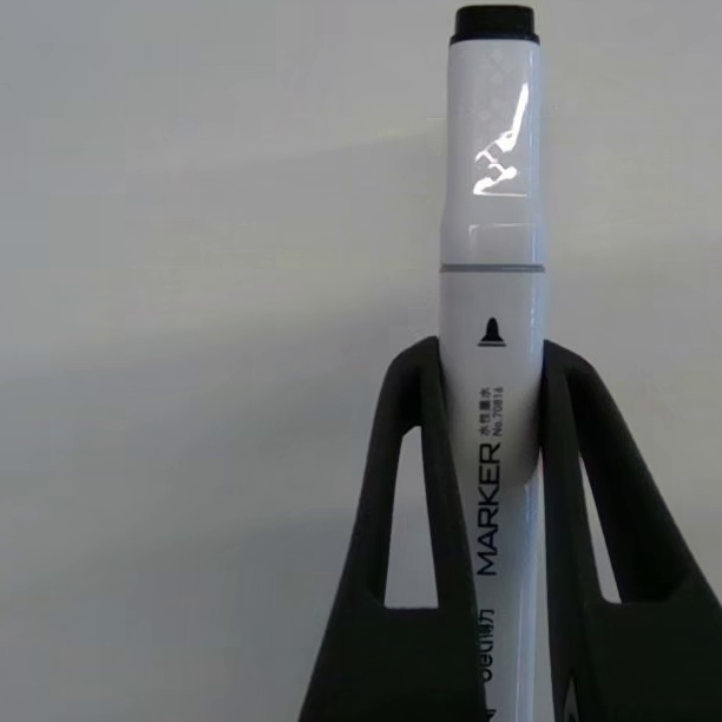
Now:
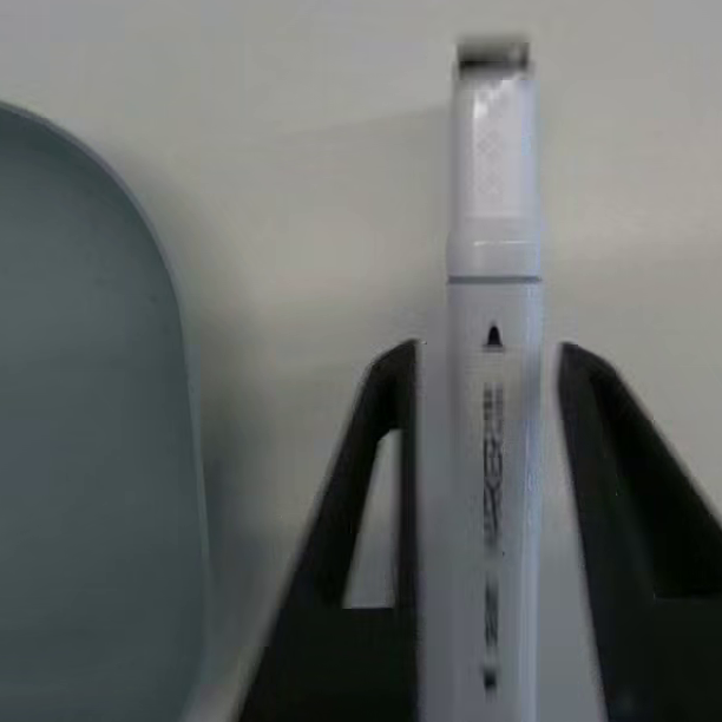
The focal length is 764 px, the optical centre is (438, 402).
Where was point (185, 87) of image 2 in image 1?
out of view
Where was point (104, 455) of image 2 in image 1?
out of view
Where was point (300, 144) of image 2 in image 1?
out of view
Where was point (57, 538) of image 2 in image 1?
out of view
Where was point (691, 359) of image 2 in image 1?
out of view
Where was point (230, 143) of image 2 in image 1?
out of view
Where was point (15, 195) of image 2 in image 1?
out of view
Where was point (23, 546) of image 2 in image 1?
out of view
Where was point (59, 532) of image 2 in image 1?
out of view
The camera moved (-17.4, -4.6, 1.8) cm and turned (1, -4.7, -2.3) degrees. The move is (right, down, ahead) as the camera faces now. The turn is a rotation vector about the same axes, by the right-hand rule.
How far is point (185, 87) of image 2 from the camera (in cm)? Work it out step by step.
Match in image 1: out of view, so can't triangulate
Depth by eye: about 15.5 cm
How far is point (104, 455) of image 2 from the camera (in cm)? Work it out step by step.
Match in image 1: out of view, so can't triangulate
Depth by eye: about 15.6 cm
